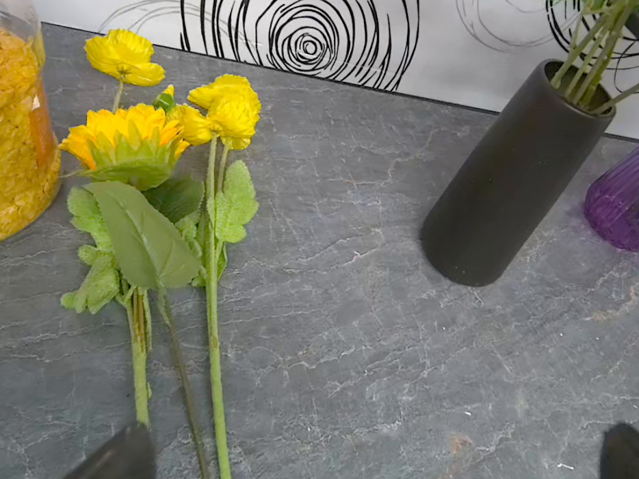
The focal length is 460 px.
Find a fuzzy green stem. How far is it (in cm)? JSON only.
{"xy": [213, 243], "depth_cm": 38.2}
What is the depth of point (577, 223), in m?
0.614
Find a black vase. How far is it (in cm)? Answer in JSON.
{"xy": [531, 151], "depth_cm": 36.1}
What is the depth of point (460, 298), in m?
0.465
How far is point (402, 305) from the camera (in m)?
0.434
